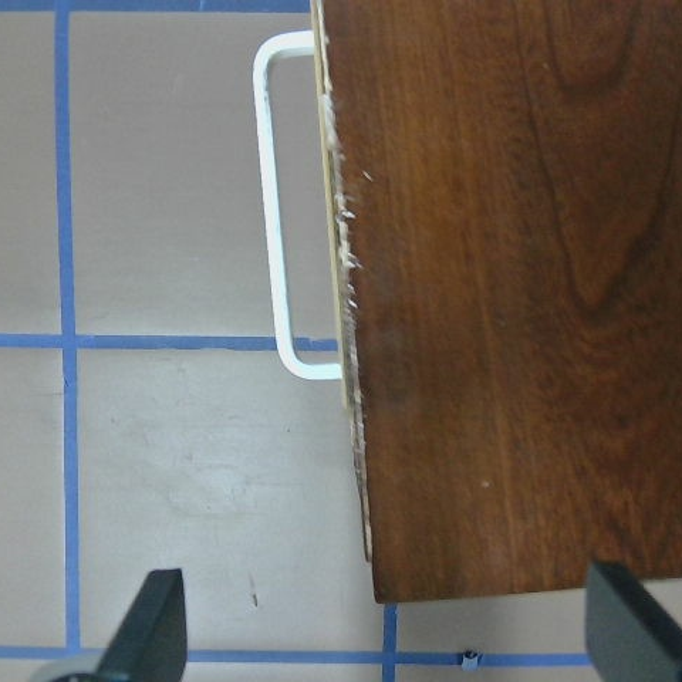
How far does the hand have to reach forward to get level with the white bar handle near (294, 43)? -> Roughly 181 mm ahead of the tips.
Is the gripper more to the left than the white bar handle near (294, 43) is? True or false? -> False
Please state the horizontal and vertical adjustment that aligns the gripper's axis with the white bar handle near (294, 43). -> Go 29 mm left and 186 mm up.
